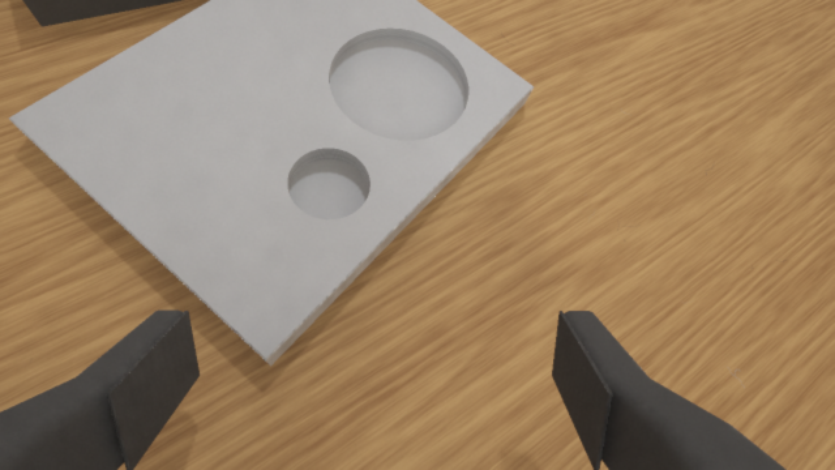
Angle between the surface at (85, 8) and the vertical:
0°
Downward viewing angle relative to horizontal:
65°
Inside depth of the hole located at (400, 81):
0.6cm
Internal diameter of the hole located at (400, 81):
5.3cm
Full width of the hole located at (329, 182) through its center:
2.7cm
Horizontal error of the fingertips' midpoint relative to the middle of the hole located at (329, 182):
5.8cm
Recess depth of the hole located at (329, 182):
0.8cm
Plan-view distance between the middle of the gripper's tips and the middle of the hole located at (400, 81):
10.2cm
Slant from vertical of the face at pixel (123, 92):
90°
